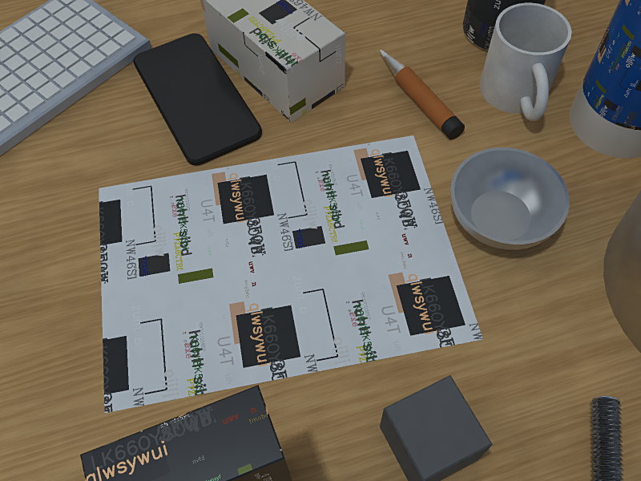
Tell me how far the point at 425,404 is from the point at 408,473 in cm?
5.3

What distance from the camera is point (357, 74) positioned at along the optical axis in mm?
656

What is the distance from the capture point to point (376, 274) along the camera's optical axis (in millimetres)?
541

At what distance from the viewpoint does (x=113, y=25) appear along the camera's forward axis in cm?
67.5

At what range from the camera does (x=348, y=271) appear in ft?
1.781

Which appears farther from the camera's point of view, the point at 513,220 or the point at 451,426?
the point at 513,220

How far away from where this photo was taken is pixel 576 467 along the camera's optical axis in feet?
1.511

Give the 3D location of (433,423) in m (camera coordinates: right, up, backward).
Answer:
(0.075, -0.121, -0.427)

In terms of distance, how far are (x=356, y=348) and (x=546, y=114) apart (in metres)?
0.304

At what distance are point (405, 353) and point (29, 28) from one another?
1.681 feet

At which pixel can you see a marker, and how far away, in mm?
(425, 98), 614 mm

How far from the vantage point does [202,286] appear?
539mm

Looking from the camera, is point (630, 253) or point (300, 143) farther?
point (300, 143)

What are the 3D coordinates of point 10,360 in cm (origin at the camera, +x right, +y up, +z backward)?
(-24.5, -9.5, -51.0)

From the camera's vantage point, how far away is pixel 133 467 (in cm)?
30.0

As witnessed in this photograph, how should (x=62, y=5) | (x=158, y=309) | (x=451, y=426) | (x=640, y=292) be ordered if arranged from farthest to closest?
(x=62, y=5), (x=158, y=309), (x=640, y=292), (x=451, y=426)

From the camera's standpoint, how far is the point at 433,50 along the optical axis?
0.670 meters

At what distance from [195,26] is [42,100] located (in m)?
0.178

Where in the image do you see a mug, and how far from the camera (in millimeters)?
(523, 68), 576 millimeters
